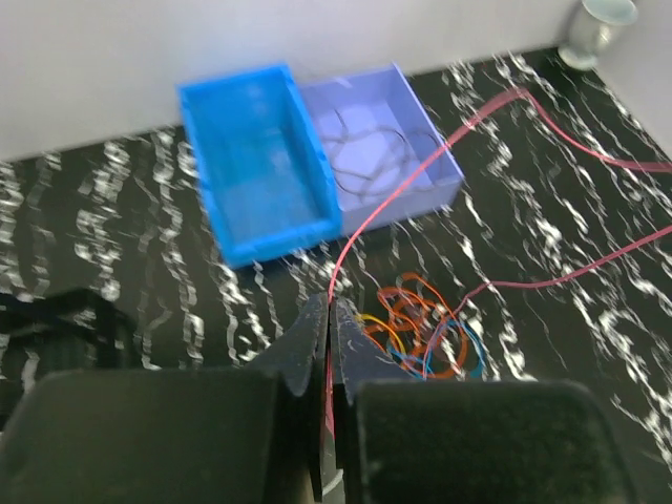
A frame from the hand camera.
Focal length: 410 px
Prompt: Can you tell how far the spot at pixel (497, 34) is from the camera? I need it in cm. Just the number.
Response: 69.9

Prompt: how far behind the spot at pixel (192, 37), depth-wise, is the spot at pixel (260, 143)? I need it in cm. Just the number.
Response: 9.9

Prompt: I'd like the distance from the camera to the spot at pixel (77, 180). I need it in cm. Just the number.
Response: 59.9

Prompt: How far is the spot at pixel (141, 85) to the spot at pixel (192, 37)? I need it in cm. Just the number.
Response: 10.5

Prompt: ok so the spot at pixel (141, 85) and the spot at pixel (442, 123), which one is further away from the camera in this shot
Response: spot at pixel (442, 123)

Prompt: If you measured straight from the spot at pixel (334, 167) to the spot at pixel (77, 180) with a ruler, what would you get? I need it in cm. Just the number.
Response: 38.1

